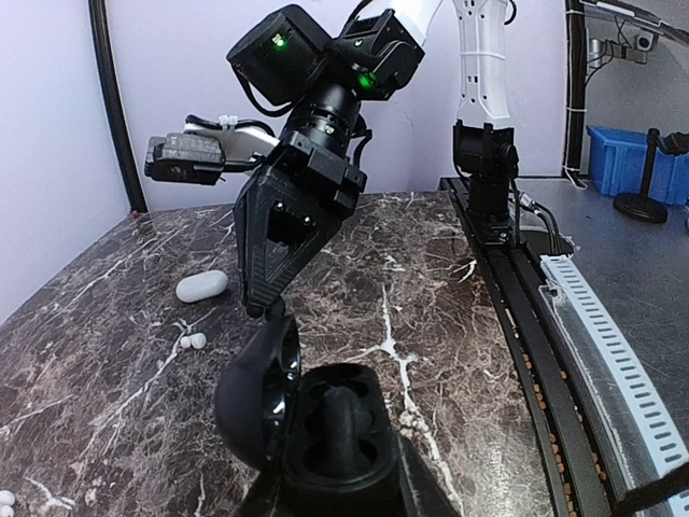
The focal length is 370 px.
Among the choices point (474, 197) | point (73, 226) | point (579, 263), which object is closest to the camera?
point (579, 263)

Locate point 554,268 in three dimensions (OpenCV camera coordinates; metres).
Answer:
(0.269, 0.011, 0.398)

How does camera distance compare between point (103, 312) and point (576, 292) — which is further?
point (103, 312)

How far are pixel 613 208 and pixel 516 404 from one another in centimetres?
50.2

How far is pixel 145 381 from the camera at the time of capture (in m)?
0.31

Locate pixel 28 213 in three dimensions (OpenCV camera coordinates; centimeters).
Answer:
(-56.3, -8.5, 51.1)

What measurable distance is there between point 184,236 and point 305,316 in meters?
0.34

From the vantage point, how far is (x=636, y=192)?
0.55 meters

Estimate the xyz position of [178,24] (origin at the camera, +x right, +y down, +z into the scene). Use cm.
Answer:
(-33.5, -50.2, 62.7)

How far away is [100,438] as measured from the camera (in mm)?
251

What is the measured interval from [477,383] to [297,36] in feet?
1.01

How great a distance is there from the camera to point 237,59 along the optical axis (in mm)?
240

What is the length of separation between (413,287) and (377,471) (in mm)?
357

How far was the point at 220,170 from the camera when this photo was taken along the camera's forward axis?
0.788ft

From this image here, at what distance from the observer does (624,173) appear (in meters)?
0.54

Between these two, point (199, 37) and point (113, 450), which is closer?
point (113, 450)

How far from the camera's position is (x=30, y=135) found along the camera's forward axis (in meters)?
0.50

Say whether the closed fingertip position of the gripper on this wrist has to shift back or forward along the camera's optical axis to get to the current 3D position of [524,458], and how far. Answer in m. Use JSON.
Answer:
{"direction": "forward", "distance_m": 0.117}

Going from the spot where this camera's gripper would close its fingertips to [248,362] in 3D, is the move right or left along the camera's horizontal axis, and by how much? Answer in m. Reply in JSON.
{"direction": "left", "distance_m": 0.021}

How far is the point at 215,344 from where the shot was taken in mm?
358

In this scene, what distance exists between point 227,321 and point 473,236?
347 mm

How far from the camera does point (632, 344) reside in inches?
10.64

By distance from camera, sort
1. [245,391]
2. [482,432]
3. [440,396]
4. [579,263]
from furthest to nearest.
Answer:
[579,263] → [440,396] → [482,432] → [245,391]

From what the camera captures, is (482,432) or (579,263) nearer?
(482,432)

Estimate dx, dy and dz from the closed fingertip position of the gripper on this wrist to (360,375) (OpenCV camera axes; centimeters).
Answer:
(0.5, -2.0, 1.4)

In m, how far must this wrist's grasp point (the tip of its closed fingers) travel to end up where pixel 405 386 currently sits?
0.21

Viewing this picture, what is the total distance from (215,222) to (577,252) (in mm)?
593
